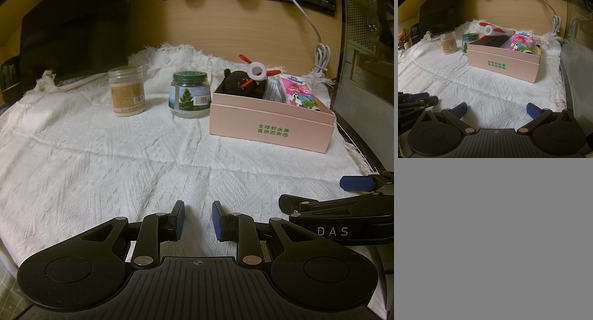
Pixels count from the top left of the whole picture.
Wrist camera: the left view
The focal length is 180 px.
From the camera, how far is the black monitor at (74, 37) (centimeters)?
36.4cm
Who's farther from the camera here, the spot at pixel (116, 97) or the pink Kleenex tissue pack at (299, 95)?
the spot at pixel (116, 97)
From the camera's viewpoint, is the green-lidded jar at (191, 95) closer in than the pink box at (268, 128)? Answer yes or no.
no
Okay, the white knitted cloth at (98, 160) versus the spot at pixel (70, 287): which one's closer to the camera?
the spot at pixel (70, 287)
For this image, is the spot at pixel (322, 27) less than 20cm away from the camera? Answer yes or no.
no
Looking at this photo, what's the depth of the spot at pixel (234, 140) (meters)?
0.293m
